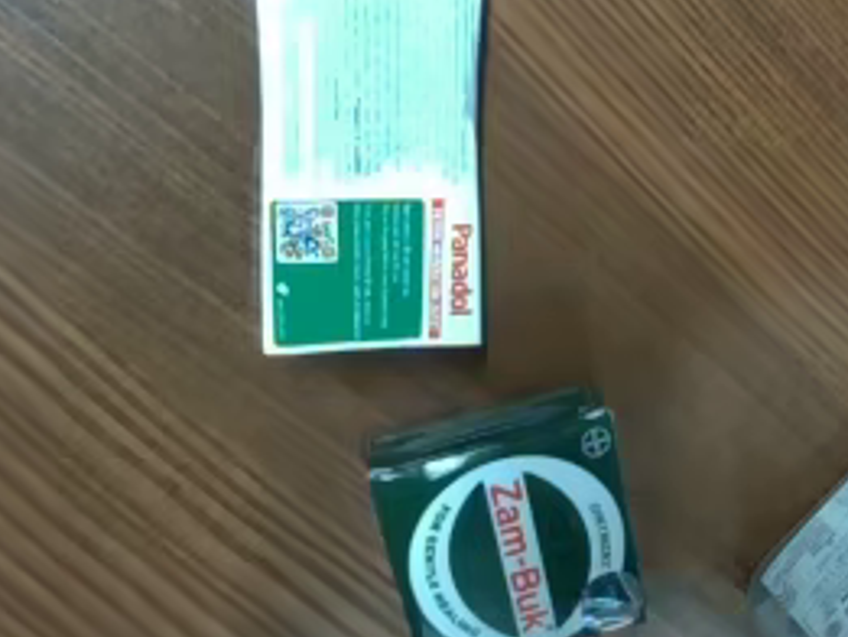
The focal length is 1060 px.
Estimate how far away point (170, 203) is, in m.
0.256
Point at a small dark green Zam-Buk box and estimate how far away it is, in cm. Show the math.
Position in the image: (498, 492)
Edges: (392, 562), (625, 504)
Apparent span = sqrt((625 - 392)^2 + (562 - 504)^2) = 240 px
Physical span: about 6.0 cm
Distance = focal length * physical span / apparent span = 1060 * 6.0 / 240 = 26.5 cm
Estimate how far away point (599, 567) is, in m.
0.270
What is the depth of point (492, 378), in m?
0.280
